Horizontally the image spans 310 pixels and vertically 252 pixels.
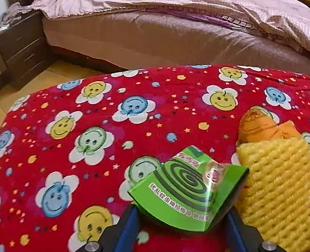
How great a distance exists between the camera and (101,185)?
0.136m

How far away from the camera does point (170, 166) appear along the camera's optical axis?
12.1 cm

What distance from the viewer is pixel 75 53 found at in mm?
1250

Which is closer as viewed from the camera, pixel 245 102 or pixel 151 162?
pixel 151 162

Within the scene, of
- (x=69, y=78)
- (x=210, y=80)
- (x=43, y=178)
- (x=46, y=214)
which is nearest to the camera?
(x=46, y=214)

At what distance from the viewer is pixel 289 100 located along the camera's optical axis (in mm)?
192

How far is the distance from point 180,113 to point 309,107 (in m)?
0.163

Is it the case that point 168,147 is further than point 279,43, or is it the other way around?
point 279,43

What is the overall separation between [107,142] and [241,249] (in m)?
0.130

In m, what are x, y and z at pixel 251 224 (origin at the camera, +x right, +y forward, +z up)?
(0.052, 0.088, -0.053)

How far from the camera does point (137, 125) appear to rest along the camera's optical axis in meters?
0.173

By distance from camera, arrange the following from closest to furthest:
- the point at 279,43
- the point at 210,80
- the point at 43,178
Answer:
the point at 43,178 → the point at 210,80 → the point at 279,43

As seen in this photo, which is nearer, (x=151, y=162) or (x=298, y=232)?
(x=298, y=232)

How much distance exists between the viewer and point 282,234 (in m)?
0.081

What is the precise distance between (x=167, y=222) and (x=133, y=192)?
0.027 meters

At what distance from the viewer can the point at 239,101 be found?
18.8 cm

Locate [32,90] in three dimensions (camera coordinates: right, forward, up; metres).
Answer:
(-0.930, 1.255, 0.305)

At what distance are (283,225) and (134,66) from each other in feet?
3.299

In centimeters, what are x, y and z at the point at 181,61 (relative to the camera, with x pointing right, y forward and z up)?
(10.8, 81.5, 28.3)

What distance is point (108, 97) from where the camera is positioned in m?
0.204

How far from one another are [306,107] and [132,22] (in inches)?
33.31

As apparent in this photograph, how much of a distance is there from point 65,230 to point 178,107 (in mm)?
143

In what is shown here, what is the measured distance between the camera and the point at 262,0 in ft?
3.078
